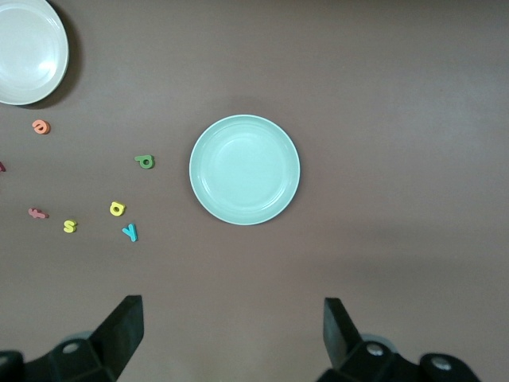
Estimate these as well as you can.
How distant is the blue plate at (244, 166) from the gripper fingertips? [centimetres] -> 42.4 cm
